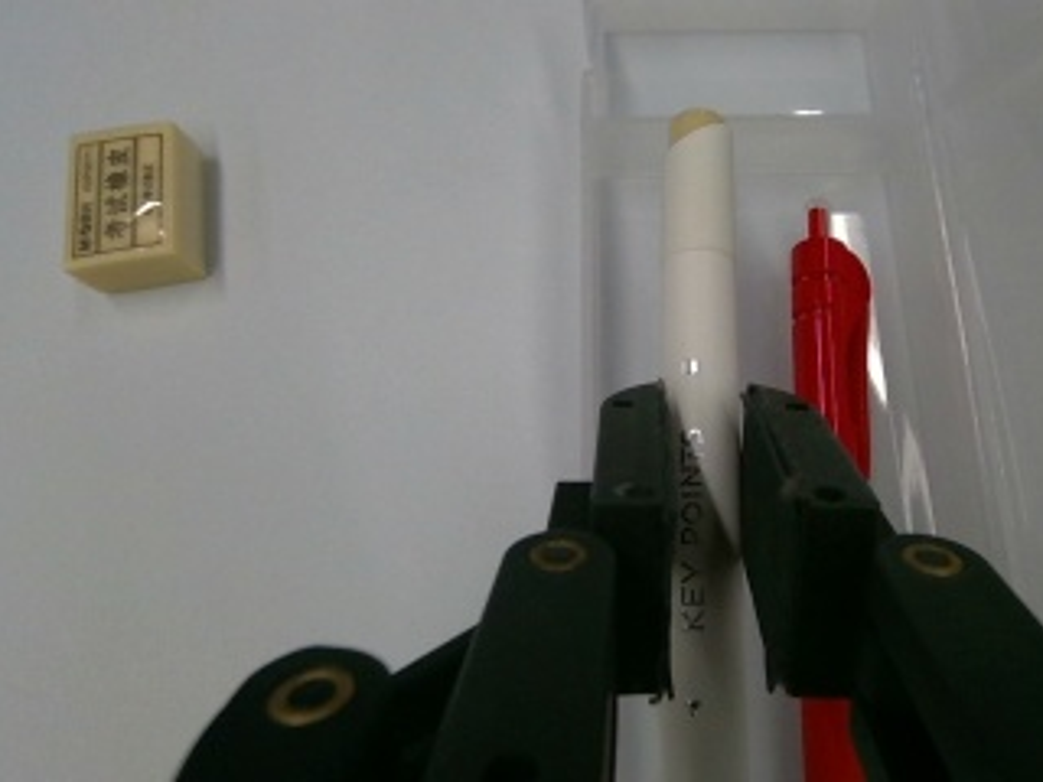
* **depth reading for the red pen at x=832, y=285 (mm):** 145
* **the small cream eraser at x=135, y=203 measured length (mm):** 34
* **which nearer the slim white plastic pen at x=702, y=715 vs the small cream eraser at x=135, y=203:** slim white plastic pen
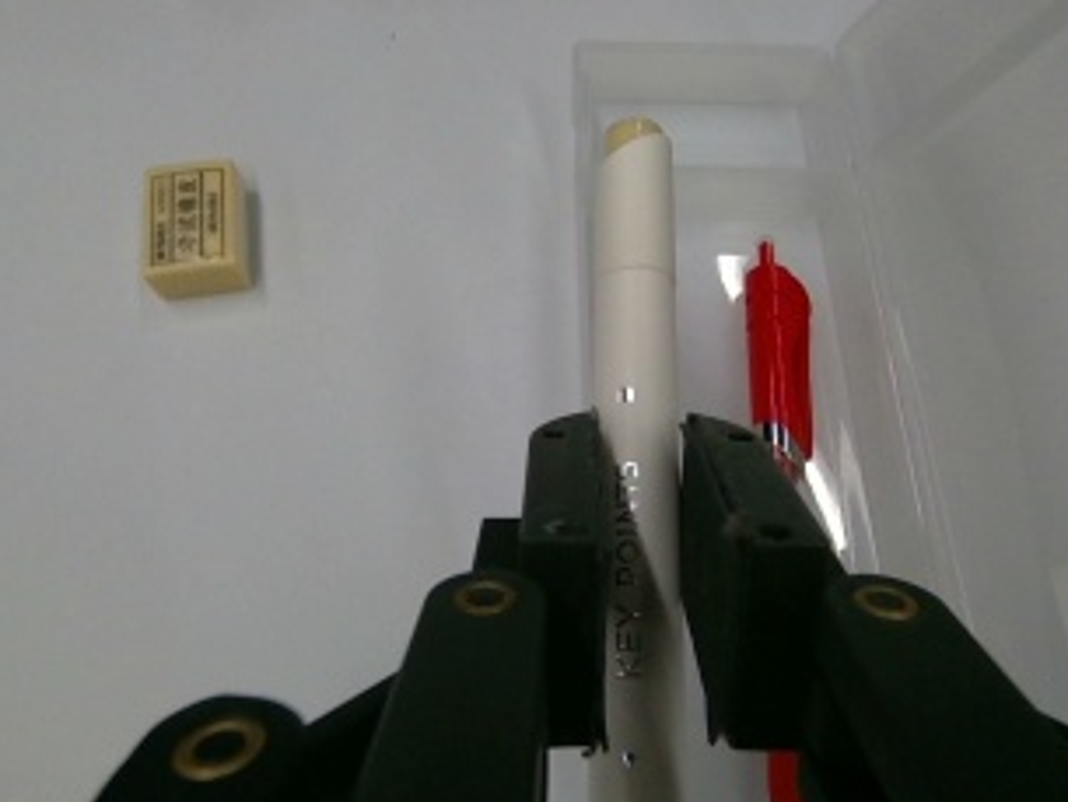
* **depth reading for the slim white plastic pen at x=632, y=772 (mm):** 84
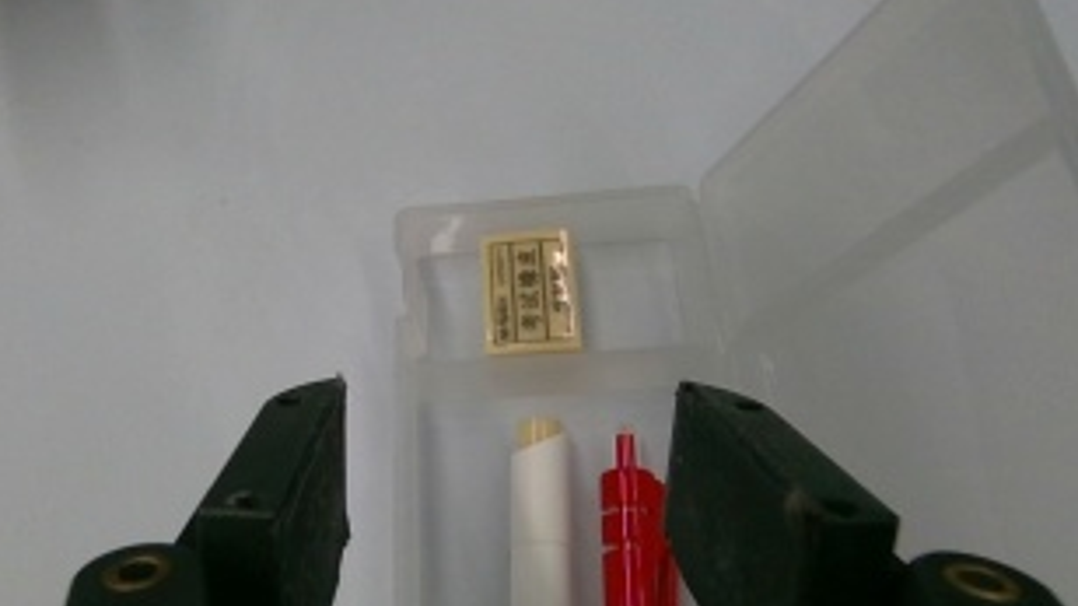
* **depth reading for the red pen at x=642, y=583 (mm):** 154
